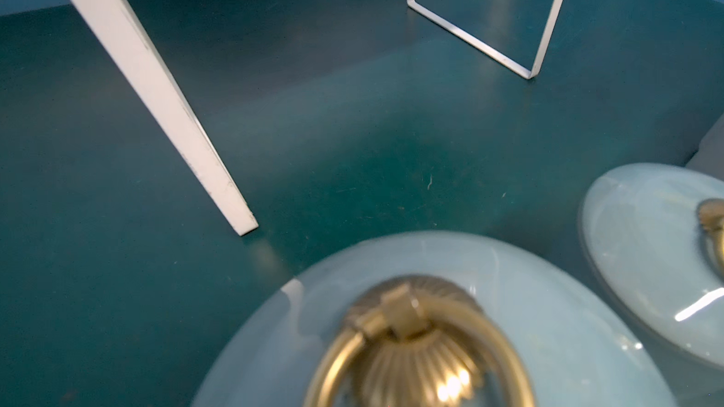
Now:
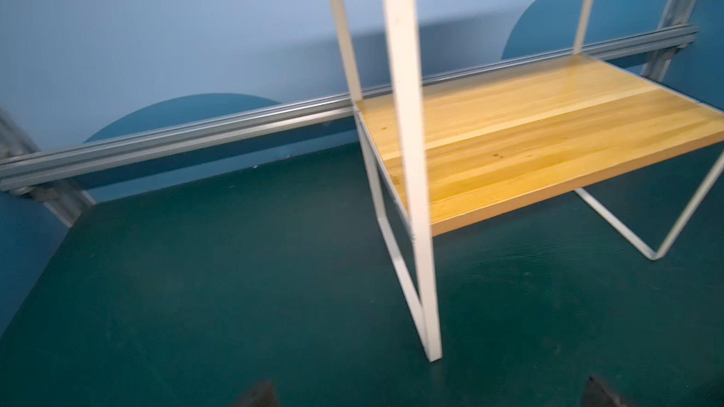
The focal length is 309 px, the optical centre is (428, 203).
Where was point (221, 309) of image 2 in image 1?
out of view
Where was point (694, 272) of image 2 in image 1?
[570, 84]
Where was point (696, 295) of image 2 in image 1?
[574, 104]
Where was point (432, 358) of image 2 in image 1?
[238, 228]
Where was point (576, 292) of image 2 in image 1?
[448, 121]
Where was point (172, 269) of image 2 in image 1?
out of view
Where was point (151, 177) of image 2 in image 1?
out of view
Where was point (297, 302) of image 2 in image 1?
out of view
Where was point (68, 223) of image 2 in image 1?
out of view
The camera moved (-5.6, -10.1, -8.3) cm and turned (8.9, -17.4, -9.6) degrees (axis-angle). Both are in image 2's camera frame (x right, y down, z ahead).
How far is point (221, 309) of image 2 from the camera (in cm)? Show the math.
In image 1: out of view, so can't triangulate
Depth ~ 33.3 cm
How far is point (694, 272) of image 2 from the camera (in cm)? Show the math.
In image 1: (570, 84)
Lens distortion: small, but non-square pixels can throw off triangulation
Depth ~ 33.0 cm
